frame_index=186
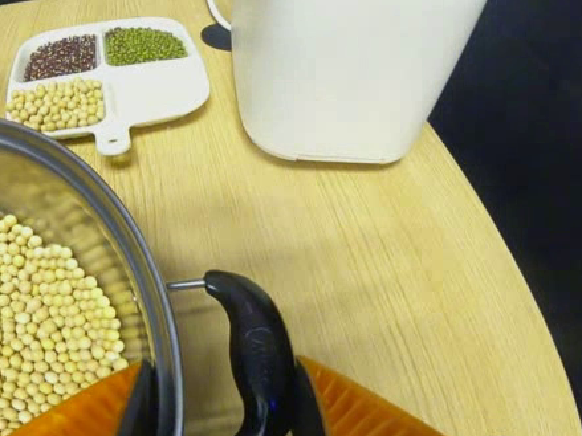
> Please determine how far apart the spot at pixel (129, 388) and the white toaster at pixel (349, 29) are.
203 millimetres
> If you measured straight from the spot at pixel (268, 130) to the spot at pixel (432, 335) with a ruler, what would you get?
170 millimetres
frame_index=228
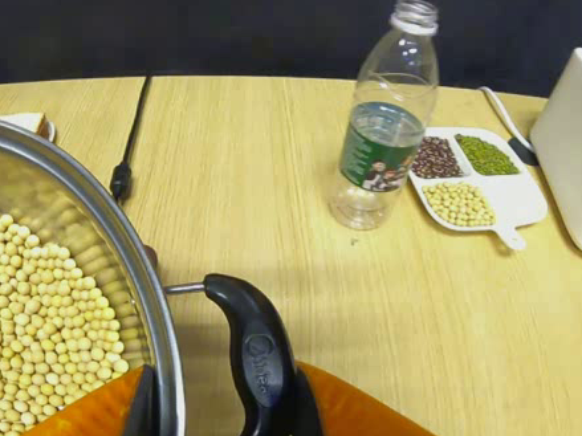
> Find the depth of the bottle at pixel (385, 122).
305 millimetres
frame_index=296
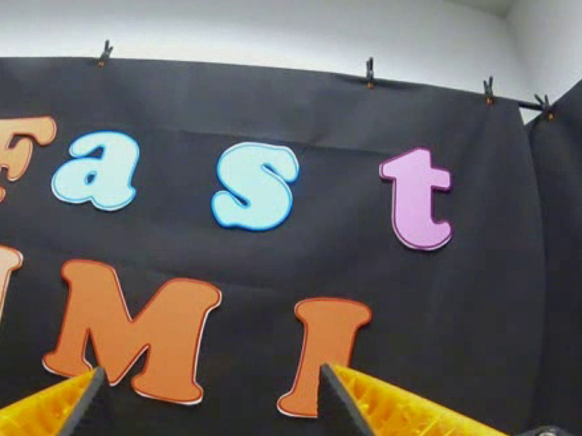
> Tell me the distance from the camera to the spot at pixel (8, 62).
972 millimetres
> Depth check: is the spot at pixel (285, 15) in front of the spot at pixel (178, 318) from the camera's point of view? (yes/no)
no
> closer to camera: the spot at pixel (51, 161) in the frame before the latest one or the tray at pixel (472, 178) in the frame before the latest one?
the spot at pixel (51, 161) in the frame before the latest one
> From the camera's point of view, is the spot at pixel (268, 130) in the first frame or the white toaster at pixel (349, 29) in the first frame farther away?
the spot at pixel (268, 130) in the first frame
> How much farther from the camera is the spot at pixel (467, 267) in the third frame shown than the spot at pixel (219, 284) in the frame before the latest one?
752 millimetres
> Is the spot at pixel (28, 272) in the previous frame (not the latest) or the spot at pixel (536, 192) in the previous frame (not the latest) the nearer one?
the spot at pixel (28, 272) in the previous frame (not the latest)
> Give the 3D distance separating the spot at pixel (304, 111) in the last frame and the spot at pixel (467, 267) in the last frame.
580 millimetres
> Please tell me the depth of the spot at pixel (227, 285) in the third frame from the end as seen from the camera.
152 millimetres
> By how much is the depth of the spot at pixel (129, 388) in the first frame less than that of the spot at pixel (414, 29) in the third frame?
1864 millimetres
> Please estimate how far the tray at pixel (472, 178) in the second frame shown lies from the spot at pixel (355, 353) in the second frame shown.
249 millimetres
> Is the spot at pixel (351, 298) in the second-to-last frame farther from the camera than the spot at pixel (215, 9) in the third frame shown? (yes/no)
no
